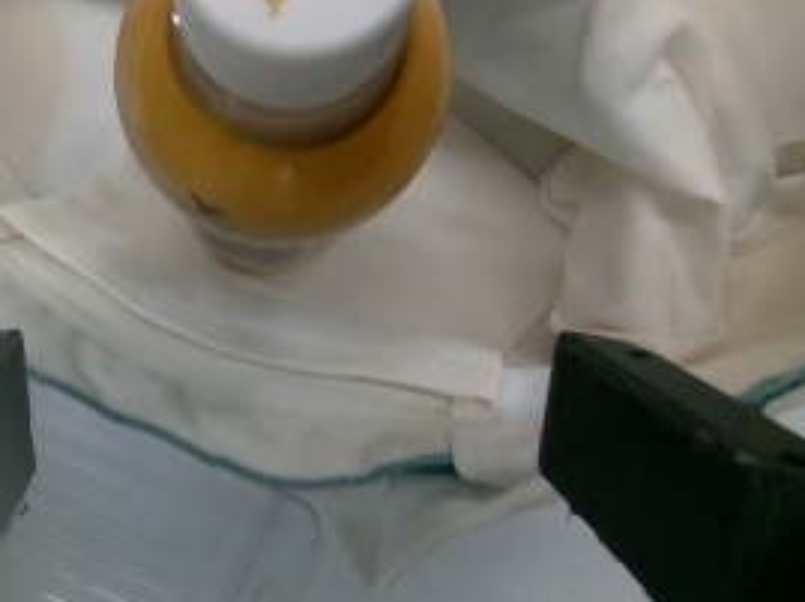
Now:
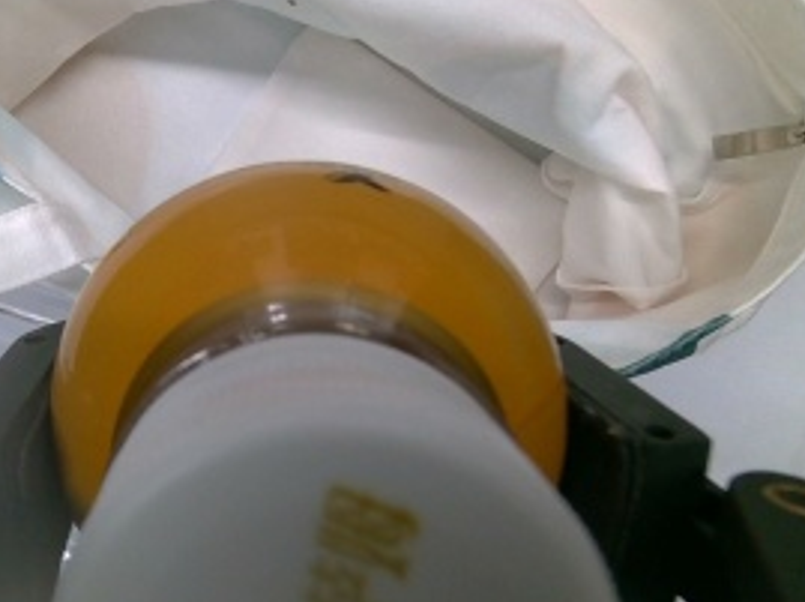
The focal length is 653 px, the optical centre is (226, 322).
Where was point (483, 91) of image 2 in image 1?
[484, 49]
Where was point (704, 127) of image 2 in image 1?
[764, 135]
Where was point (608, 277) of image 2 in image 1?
[624, 319]
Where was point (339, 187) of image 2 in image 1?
moved
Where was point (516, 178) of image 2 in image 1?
[508, 196]
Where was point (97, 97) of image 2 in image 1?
[1, 30]
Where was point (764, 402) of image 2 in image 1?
hidden
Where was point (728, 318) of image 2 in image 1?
out of view
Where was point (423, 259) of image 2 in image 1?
moved
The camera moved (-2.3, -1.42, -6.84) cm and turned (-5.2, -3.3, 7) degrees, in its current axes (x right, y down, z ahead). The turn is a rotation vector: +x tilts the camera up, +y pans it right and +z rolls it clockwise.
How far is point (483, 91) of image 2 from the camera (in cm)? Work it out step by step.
Same point in image 1: (484, 49)
Lens distortion: small
With the camera's turn undone = (484, 49) rotated by (5.2, 3.3, -7) degrees = (500, -66)
Parallax in y = -66 - 91 = -157 px
Pixels from centre = -66 - 322 = -388 px
Depth = (focal length × move down - pixels from centre × move ahead) / parallax = (653 × (-1.42) - (-388) × (-6.84)) / (-157) = (-927.26 - 2653.92) / (-157) = -3581.18 / (-157) = 22.8 cm
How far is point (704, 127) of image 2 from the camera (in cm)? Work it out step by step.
Same point in image 1: (764, 135)
Lens distortion: small
With the camera's turn undone = (764, 135) rotated by (5.2, 3.3, -7) degrees = (819, -16)
Parallax in y = -16 - 127 = -143 px
Pixels from centre = -16 - 322 = -338 px
Depth = (focal length × move down - pixels from centre × move ahead) / parallax = (653 × (-1.42) - (-338) × (-6.84)) / (-143) = (-927.26 - 2311.92) / (-143) = -3239.18 / (-143) = 22.7 cm
